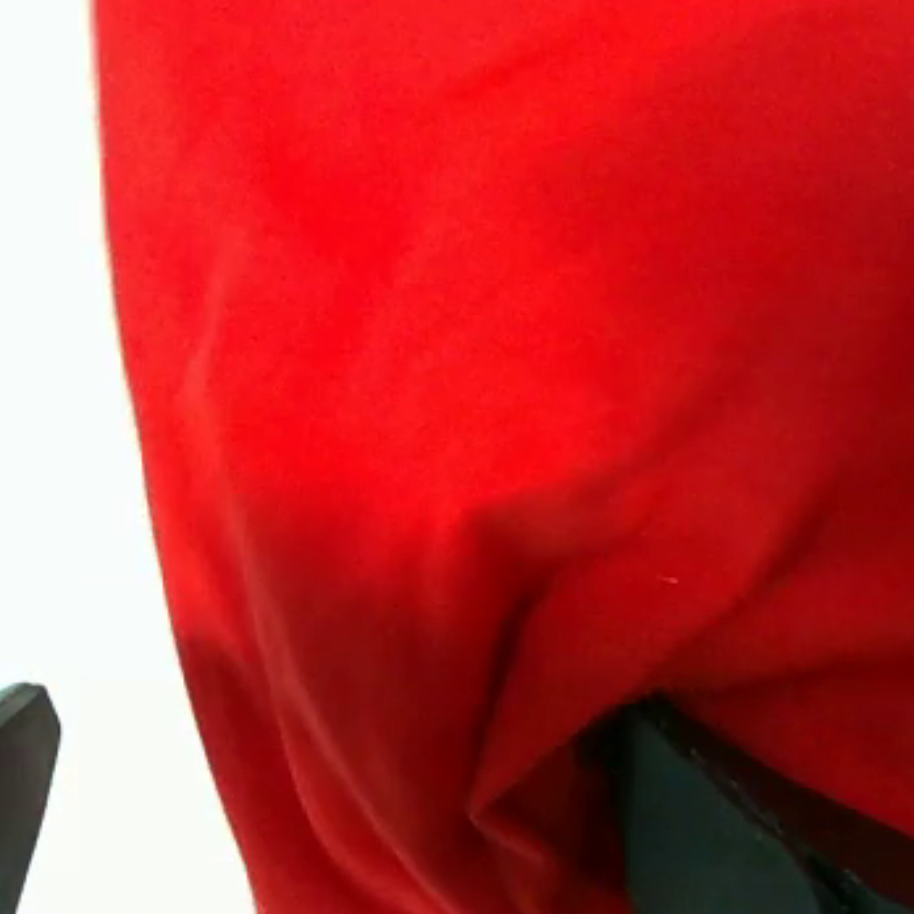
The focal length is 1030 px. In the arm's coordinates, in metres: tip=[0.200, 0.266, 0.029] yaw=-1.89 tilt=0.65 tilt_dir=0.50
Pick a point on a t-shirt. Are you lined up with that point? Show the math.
T-shirt: pixel (702, 326)
Going straight down, the gripper lands at: (330, 708)
Offset right in the image ≈ 0.044 m
Offset up in the image ≈ 0.059 m
Image right, in the arm's axes = (cos(yaw), sin(yaw)) = (cos(-1.89), sin(-1.89)) = (-0.314, -0.949)
Image up, in the arm's axes = (-sin(yaw), cos(yaw)) = (0.949, -0.314)
Move = offset right * image right + offset up * image up = 0.044 * (-0.314, -0.949) + 0.059 * (0.949, -0.314) = (0.042, -0.060) m
New position = tip + move = (0.200, 0.266) + (0.042, -0.060) = (0.242, 0.206) m
Length of the move = sqrt(0.042^2 + (-0.060)^2) = 0.073 m
Lined up (within 0.02 m)? 0.073 >= 0.02, so no
